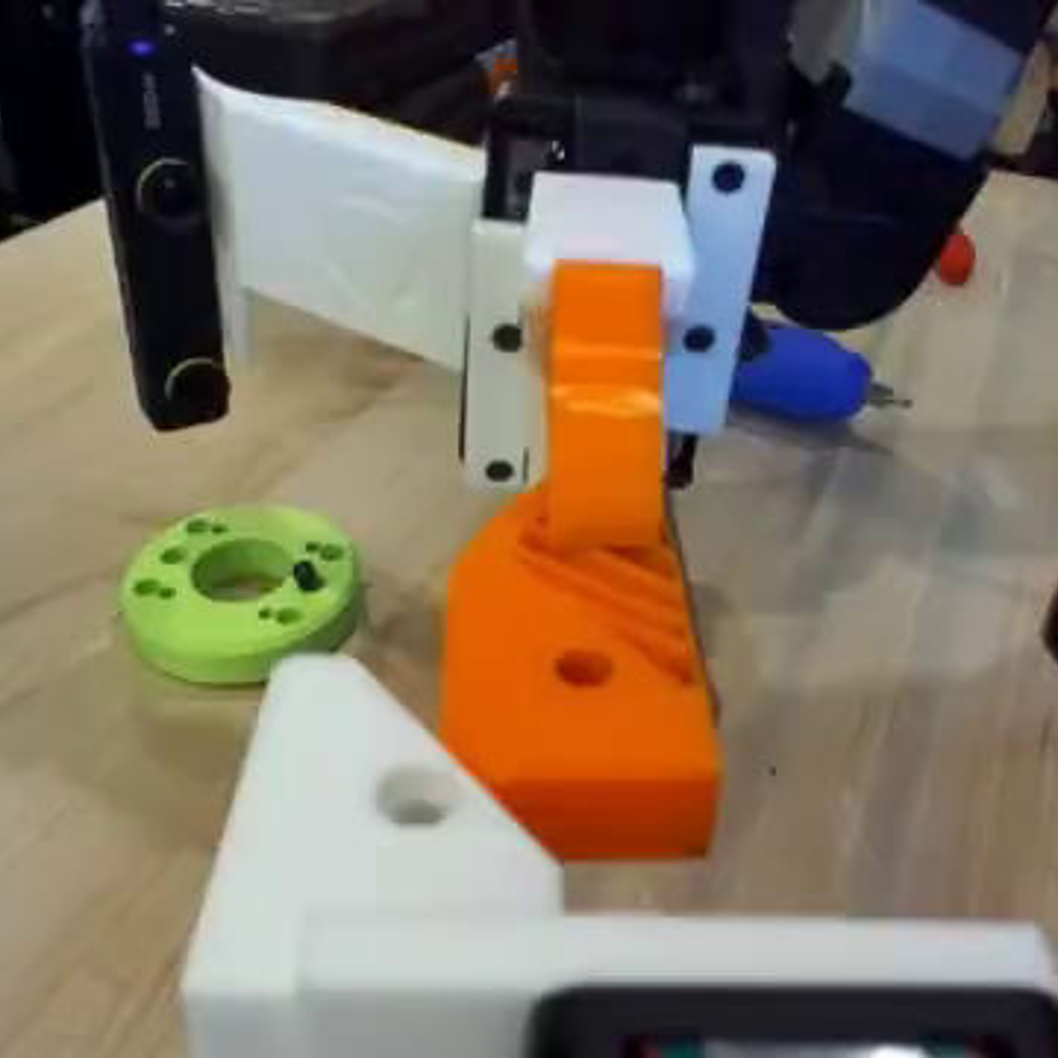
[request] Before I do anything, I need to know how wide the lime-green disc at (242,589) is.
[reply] 8.7 cm.
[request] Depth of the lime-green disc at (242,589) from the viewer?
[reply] 42.6 cm.
